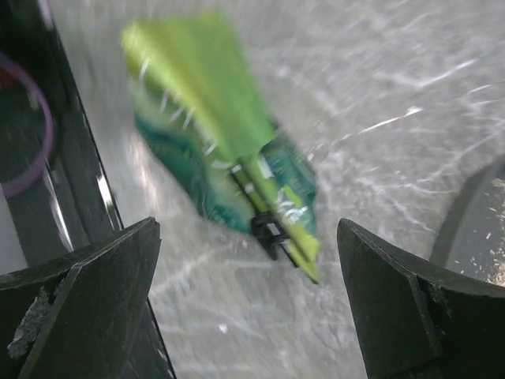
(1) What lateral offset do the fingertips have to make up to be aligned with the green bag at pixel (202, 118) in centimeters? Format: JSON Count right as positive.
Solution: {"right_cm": -3.3}
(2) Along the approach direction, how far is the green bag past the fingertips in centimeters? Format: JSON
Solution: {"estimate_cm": 8.9}
